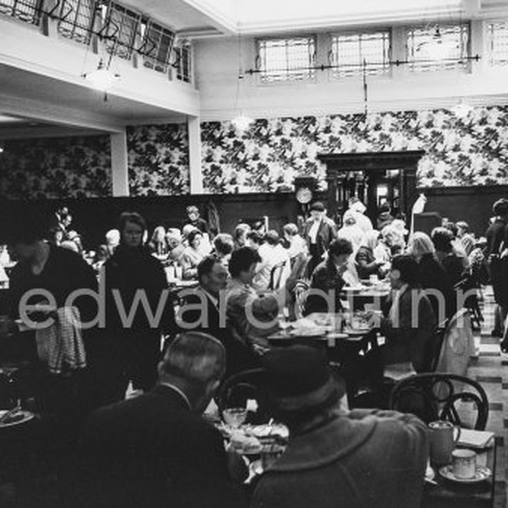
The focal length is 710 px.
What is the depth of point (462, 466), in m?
2.34
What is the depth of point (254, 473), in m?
2.48
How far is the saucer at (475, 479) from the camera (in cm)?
235.4
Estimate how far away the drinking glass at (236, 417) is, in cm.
283.6
